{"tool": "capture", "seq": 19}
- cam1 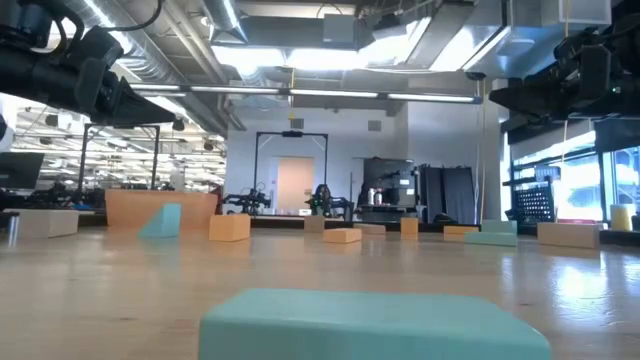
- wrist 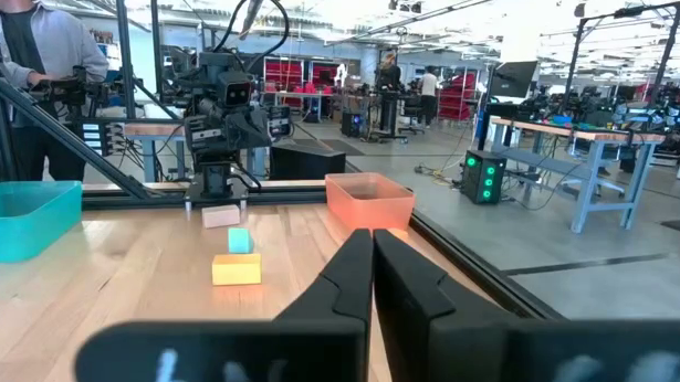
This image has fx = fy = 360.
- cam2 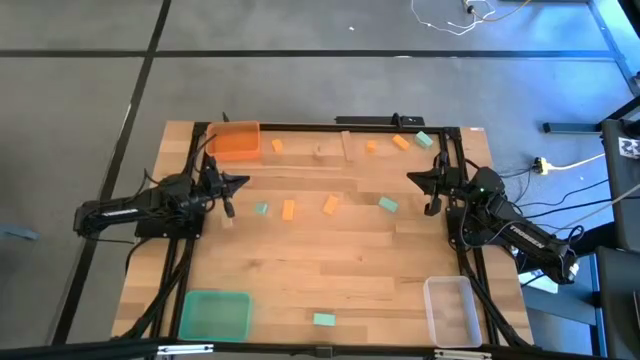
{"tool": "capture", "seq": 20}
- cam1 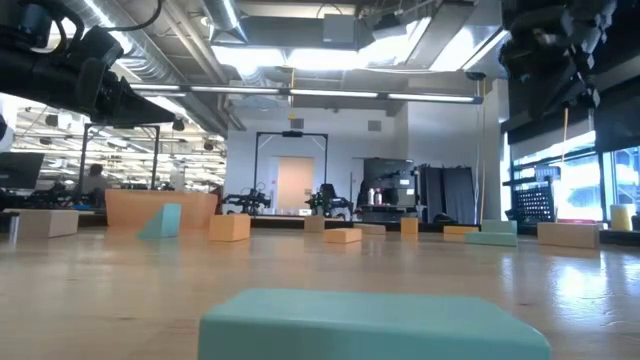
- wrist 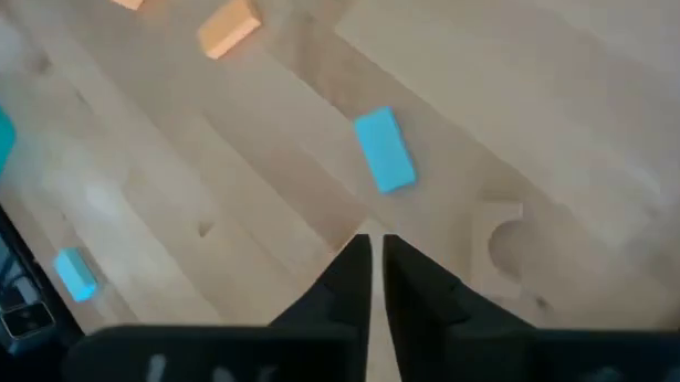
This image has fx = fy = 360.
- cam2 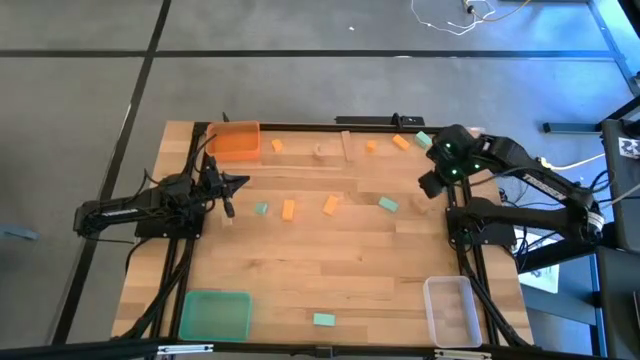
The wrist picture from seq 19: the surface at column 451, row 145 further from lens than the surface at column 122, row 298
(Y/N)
Y
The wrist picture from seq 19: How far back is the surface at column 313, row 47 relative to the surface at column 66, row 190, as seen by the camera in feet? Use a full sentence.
Along the viewing axis, the surface at column 313, row 47 lies beyond the surface at column 66, row 190 by 13.6 ft.
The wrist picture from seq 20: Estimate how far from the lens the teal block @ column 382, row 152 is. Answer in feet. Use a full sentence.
The teal block @ column 382, row 152 is at a depth of 0.9 ft.
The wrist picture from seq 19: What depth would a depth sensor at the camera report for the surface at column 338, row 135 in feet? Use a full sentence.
Looking through the camera, the surface at column 338, row 135 is about 16.2 ft away.
